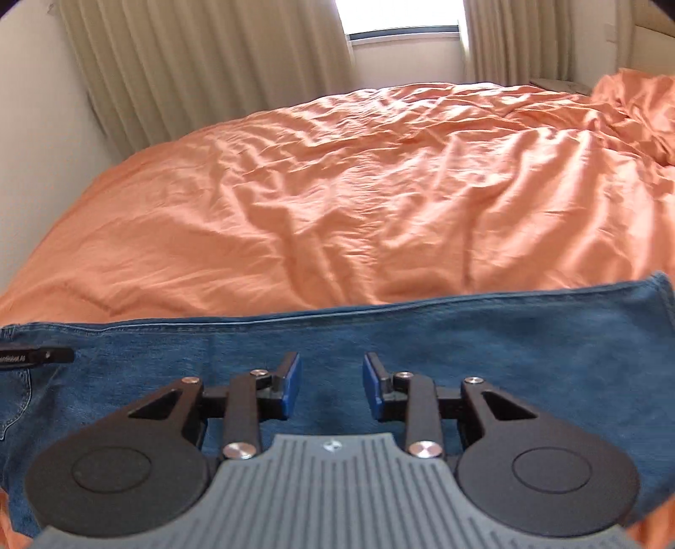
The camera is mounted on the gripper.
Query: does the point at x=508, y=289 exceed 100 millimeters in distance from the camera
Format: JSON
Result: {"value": true}
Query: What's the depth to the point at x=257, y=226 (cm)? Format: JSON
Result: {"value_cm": 37.4}
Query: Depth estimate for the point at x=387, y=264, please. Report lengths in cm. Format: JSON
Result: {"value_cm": 28.3}
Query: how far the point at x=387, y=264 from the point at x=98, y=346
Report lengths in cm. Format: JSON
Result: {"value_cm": 33.3}
